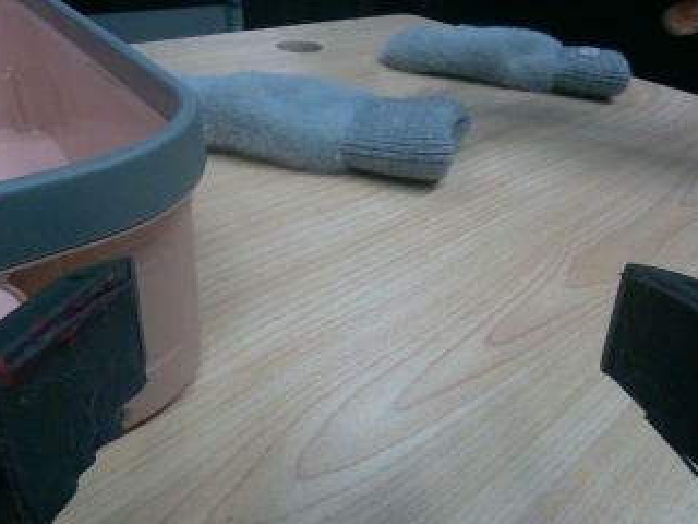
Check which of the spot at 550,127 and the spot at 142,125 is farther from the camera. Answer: the spot at 550,127
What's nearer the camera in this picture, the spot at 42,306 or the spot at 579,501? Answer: the spot at 42,306
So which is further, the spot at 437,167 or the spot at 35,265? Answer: the spot at 437,167
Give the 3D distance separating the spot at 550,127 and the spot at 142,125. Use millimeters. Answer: ~319 mm
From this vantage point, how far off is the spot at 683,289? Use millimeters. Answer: ~77 mm
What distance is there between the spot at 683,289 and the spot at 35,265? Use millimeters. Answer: ~113 mm
